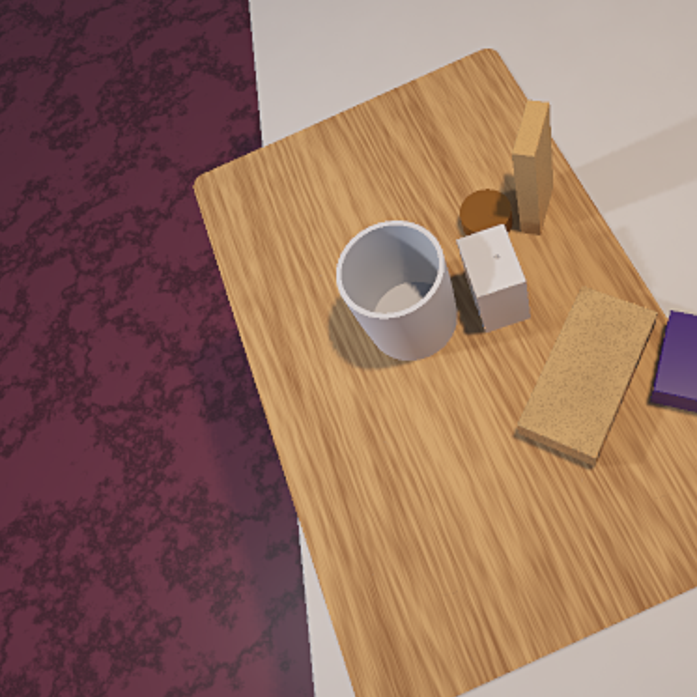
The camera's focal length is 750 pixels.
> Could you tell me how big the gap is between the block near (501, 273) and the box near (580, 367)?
~3.5 cm
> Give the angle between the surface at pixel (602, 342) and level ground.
~0°
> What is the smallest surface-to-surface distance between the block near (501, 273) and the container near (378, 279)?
~1.5 cm
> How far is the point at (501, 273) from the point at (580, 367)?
~10.3 cm
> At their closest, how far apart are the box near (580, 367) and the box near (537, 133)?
~7.8 cm
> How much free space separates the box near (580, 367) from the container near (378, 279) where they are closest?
~9.3 cm
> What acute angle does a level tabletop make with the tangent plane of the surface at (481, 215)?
~0°
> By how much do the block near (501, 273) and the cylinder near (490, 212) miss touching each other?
~2.8 cm
